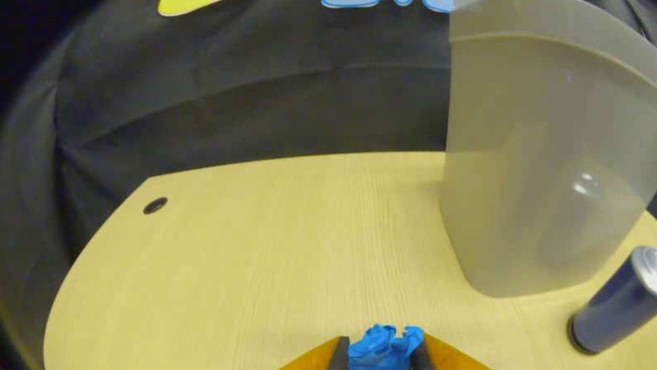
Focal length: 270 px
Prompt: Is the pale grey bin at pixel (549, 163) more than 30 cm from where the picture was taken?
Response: no

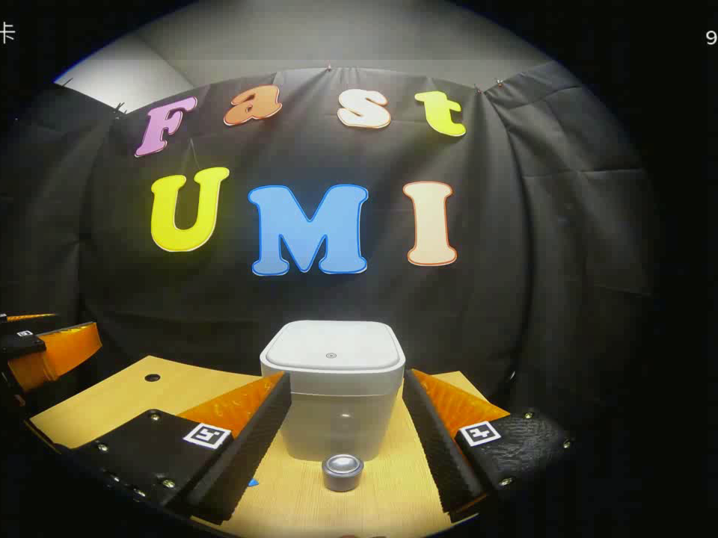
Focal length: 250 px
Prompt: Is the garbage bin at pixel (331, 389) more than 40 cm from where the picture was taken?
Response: no

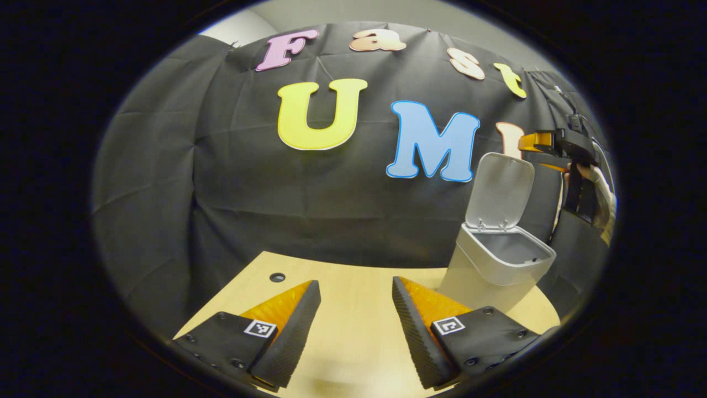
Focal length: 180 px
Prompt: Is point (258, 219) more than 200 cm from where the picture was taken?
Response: no

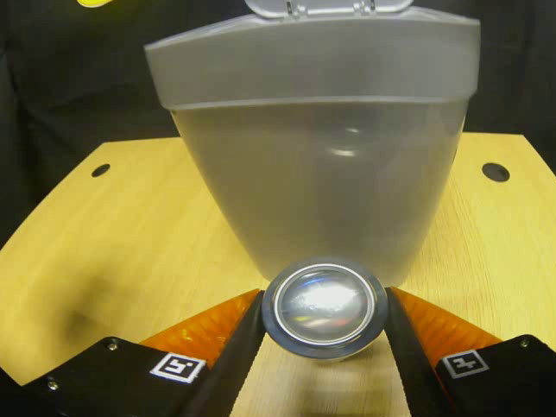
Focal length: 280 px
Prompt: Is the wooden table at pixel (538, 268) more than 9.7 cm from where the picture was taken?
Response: yes

